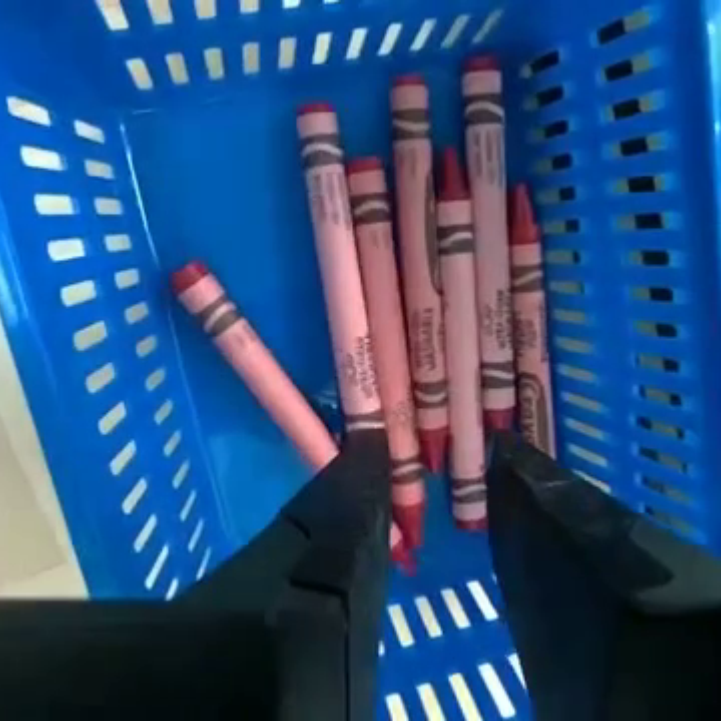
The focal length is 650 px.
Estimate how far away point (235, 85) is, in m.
0.133
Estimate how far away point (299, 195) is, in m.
0.145
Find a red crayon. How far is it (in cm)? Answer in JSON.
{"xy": [367, 183], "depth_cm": 14.3}
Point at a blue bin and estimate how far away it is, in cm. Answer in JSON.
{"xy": [119, 101], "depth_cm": 12.8}
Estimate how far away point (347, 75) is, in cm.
14.0
